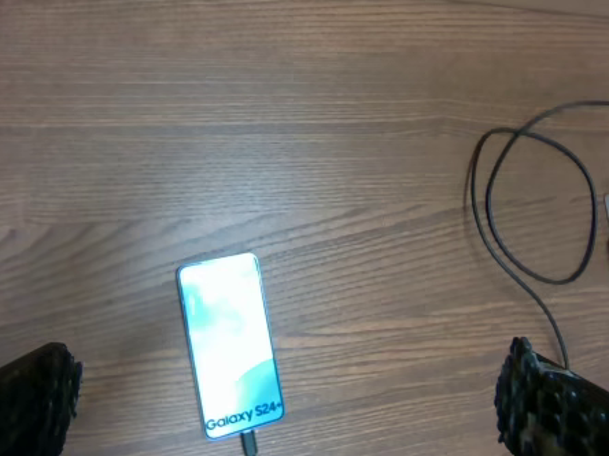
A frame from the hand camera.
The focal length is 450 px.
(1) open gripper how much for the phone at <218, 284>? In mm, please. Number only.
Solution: 74
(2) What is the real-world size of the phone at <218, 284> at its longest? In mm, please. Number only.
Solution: 158
